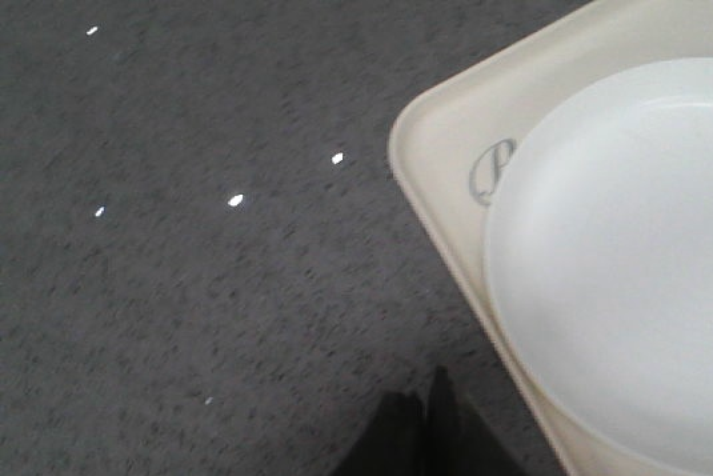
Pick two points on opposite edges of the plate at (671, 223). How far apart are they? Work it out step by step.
Real size ≈ 17.8 cm
Edge pixels: (668, 62), (668, 467)
Size in the image = 467 - 62 = 405 px
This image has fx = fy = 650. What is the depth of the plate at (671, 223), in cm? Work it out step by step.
Depth = focal length × real size / size in the image = 650 × 17.8 / 405 = 28.6 cm
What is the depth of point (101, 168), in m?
0.357
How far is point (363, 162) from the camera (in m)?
0.333
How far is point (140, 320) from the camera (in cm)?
32.4
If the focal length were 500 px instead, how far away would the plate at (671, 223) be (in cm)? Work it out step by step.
Depth = focal length × real size / size in the image = 500 × 17.8 / 405 = 22.0 cm
